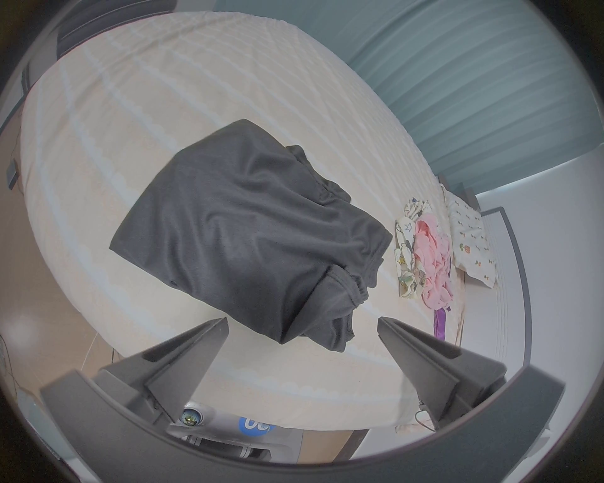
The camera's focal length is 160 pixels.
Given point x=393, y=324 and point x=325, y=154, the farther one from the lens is point x=325, y=154.
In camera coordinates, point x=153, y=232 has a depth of 5 inches.
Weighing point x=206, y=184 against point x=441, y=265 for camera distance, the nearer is point x=206, y=184.
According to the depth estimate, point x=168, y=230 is 5 inches from the camera.
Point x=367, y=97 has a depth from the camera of 24 inches.
